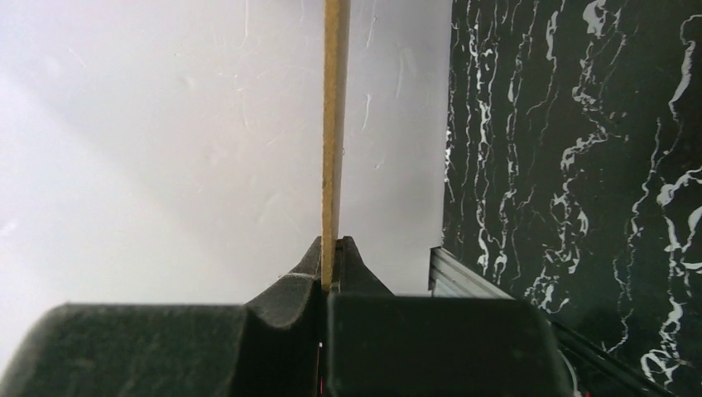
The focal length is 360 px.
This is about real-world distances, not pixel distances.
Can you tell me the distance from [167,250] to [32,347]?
585 mm

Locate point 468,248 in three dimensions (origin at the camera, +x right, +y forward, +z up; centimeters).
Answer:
(19.9, 61.4, -7.9)

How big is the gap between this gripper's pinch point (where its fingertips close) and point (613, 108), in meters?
0.360

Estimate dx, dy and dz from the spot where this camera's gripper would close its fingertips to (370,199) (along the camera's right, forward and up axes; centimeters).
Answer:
(4.1, 49.1, 2.2)

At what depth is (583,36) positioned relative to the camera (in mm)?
380

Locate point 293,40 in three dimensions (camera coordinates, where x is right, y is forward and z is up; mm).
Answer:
(-87, 533, 242)

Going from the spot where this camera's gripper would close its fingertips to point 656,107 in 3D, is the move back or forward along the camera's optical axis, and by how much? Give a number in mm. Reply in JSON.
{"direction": "forward", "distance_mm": 174}

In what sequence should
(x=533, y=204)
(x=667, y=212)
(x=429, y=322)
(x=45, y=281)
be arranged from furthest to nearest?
(x=45, y=281) → (x=533, y=204) → (x=667, y=212) → (x=429, y=322)

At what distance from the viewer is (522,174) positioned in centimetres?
48.0

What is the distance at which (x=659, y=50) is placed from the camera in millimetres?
316

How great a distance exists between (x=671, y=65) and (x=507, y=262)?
0.996 feet

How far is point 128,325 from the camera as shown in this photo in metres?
0.032

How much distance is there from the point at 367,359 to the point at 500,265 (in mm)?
563

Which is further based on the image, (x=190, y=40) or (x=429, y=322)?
(x=190, y=40)

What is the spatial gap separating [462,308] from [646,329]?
1.443ft

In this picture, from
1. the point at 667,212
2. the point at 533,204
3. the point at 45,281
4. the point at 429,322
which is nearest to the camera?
the point at 429,322

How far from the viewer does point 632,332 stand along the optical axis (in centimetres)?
36.4

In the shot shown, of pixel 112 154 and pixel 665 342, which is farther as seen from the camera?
pixel 112 154

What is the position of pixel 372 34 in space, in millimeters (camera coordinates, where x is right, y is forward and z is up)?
(34, 569, 268)

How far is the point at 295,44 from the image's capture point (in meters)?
0.535

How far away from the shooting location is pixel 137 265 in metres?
0.544

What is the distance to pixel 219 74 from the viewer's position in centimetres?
51.3

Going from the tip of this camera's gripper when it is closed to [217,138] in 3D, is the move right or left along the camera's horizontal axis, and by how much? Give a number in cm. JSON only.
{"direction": "left", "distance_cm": 19.2}

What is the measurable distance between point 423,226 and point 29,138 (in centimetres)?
61.6

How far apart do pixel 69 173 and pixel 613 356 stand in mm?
709

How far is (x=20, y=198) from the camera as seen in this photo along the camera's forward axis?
477 millimetres

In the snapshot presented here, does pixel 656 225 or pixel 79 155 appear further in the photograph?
pixel 79 155
